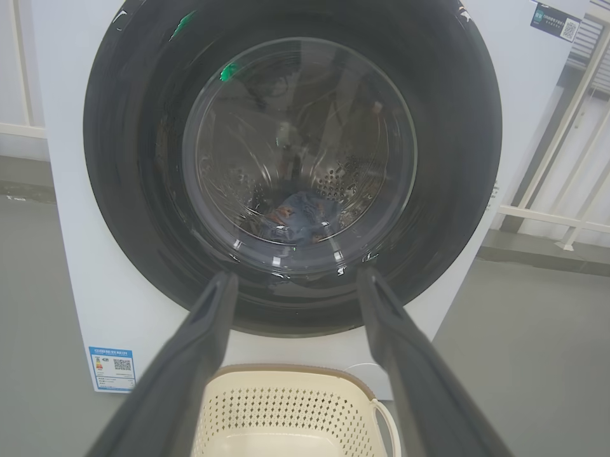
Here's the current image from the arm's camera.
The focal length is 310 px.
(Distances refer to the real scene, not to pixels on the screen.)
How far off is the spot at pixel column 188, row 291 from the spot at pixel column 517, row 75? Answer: roughly 49.4 centimeters
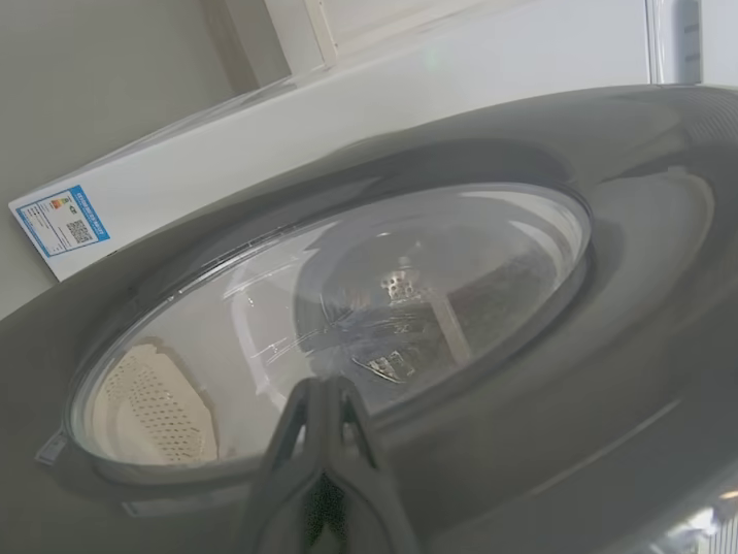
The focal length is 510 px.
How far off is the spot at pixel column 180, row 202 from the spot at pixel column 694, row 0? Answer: roughly 48.8 centimeters
